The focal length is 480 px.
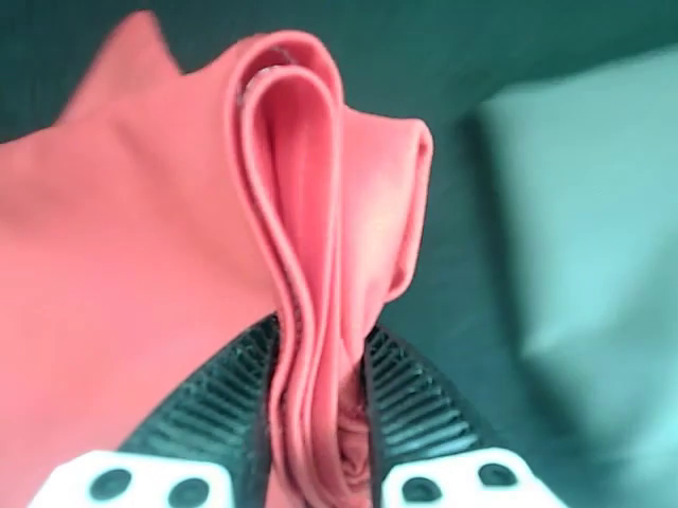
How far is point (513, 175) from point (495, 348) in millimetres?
69

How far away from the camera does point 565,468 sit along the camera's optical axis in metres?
0.200

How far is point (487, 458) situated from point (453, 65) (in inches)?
5.64

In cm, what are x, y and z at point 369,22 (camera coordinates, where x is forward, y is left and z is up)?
(17.7, -1.3, 8.2)

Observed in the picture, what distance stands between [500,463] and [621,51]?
165 millimetres

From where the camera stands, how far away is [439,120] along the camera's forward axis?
0.181 m

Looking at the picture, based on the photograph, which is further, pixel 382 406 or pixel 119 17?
pixel 119 17

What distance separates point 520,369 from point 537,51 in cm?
12.3

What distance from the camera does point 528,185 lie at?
17.8 cm

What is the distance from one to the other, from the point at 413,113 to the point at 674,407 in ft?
0.469

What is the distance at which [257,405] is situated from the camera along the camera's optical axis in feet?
0.314

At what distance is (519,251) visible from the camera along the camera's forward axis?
0.182 metres

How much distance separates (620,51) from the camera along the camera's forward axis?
177 mm

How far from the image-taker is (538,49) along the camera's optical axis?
178 millimetres

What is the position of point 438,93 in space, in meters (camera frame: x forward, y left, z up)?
(0.180, -0.039, 0.057)

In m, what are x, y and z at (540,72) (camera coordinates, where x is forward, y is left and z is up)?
(0.178, -0.077, 0.064)

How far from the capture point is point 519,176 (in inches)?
7.01

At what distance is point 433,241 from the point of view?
18.7 cm

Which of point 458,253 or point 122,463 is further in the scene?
point 458,253

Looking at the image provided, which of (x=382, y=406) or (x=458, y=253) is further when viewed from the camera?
(x=458, y=253)

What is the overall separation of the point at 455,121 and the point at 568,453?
0.143 meters
